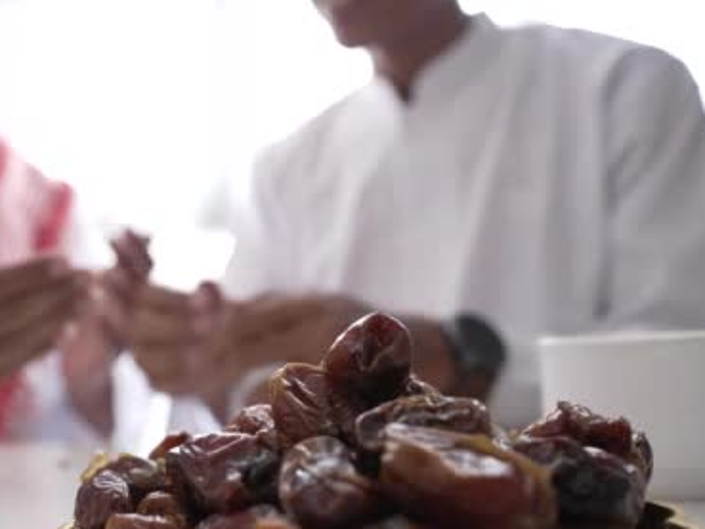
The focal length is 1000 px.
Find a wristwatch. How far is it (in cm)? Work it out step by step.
Position in the image: (474, 354)
Edge pixels: (467, 314), (482, 398)
Size in the image = √((482 − 467)² + (398 − 314)²) = 85 px
True size ≈ 5.6 cm
Distance = focal length × true size ÷ size in the image = 1000 × 5.6 ÷ 85 = 65.9 cm
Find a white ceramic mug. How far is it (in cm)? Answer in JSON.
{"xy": [679, 398], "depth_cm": 41.1}
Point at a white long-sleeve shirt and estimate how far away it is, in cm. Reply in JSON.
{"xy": [505, 197], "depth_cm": 78.2}
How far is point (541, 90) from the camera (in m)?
0.791
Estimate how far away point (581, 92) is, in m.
0.771
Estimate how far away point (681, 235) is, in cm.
68.7
